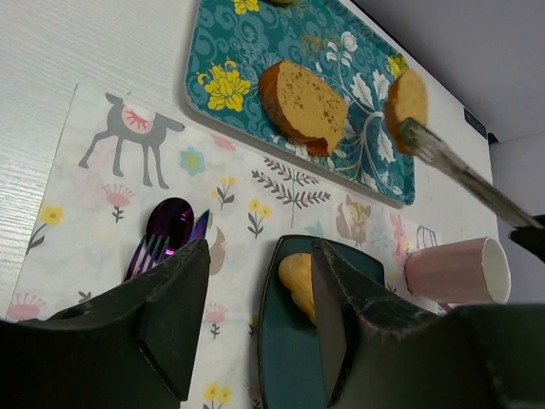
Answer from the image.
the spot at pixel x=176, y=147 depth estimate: 33.6 cm.
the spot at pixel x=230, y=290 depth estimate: 34.1 cm.
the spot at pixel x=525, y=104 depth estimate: 76.1 cm.
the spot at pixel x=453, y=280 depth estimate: 46.0 cm.
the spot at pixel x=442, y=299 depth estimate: 49.2 cm.
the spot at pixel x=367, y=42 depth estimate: 58.2 cm.
